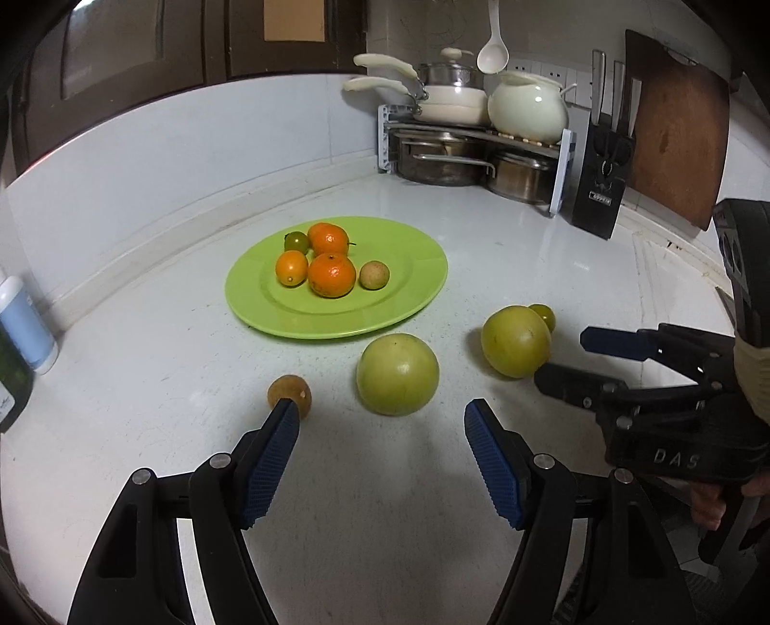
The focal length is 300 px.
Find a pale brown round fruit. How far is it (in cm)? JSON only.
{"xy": [289, 387], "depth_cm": 16.8}
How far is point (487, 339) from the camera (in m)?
0.188
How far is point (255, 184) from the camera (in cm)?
43.6
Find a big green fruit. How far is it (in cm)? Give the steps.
Location: (397, 374)
Edge pixels: (356, 374), (439, 374)
Span in the image = 439 - 356 = 83 px
True span ≈ 4.8 cm
Depth = focal length · true span / span in the image = 300 · 4.8 / 83 = 17.3 cm
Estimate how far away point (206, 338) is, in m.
0.233
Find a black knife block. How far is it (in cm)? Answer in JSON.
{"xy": [608, 157], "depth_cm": 31.3}
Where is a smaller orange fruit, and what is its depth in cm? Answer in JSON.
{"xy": [292, 263], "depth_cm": 26.0}
